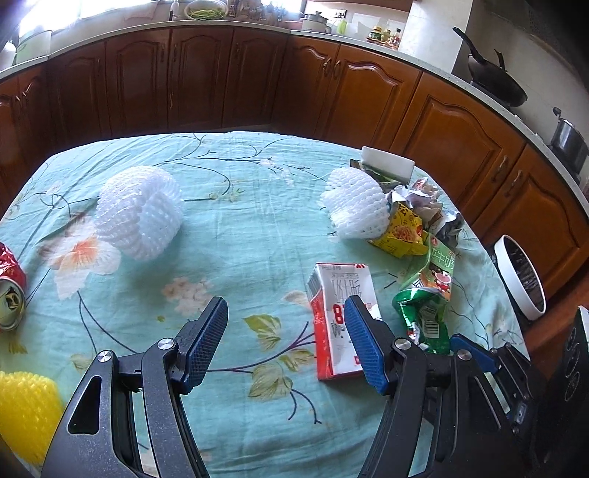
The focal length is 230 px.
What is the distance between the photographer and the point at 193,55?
2.695 ft

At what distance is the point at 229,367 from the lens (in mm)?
131

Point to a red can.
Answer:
[11, 290]

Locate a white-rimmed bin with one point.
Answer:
(518, 275)

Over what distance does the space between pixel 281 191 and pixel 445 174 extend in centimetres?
71.5

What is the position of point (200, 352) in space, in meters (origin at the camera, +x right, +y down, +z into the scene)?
(-0.032, 0.043, 0.077)

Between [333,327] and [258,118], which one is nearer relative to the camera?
[333,327]

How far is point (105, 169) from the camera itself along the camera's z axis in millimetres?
232

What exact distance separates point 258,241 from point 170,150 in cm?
20.7

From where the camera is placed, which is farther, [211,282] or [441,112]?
[441,112]

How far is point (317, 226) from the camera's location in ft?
0.78

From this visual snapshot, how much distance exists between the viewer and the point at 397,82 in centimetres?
63.8

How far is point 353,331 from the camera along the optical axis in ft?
0.33

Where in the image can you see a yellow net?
(25, 409)

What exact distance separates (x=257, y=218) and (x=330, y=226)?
0.08 m

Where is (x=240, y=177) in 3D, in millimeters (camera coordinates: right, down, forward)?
(-52, -78, 266)

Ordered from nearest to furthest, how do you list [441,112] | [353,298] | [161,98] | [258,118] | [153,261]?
[353,298] < [153,261] < [441,112] < [161,98] < [258,118]

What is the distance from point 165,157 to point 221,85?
44.20 inches

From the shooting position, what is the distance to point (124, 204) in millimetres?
128

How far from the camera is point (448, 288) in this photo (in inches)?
7.08
